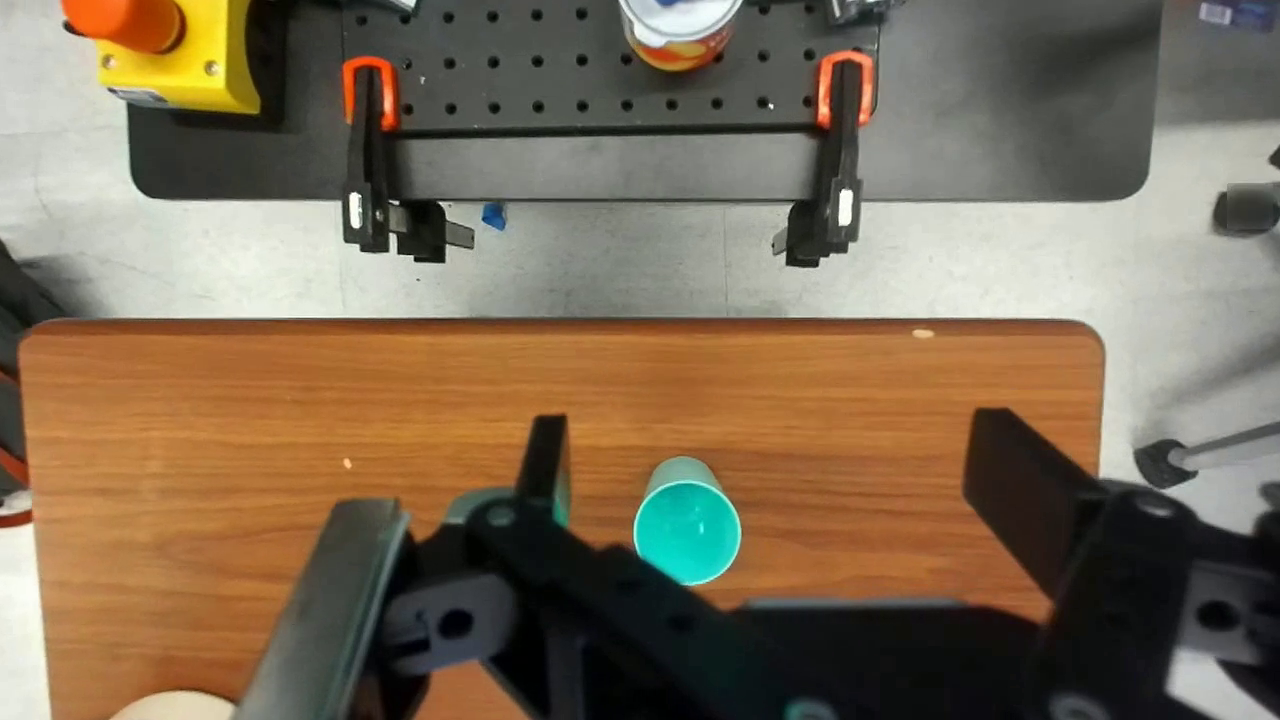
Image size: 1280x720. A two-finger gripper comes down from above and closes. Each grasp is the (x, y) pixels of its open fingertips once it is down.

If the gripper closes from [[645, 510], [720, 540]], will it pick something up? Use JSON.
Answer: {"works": false, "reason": "too_narrow"}

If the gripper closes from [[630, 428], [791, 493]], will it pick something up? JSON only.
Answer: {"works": false, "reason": "slips"}

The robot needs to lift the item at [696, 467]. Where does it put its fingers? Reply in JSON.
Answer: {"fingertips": [[613, 511], [756, 508]]}

